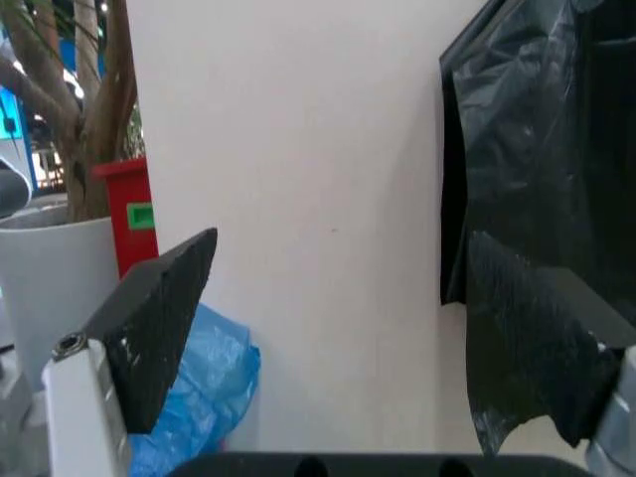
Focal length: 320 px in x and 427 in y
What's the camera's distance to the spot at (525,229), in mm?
Around 361 millimetres.
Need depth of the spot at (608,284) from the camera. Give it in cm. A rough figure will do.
Around 41 centimetres.
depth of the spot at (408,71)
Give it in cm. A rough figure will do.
Around 42 centimetres.
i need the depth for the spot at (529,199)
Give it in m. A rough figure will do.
Around 0.36 metres.
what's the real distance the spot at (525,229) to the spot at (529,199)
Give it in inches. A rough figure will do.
Around 1 inch.
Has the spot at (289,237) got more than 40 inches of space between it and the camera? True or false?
False.
